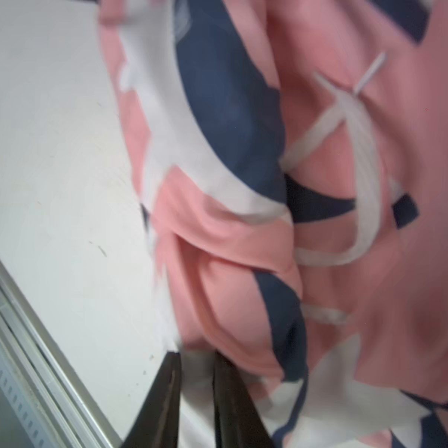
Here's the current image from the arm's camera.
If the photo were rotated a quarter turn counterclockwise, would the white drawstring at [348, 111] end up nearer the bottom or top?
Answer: top
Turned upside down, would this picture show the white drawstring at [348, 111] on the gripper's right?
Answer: no
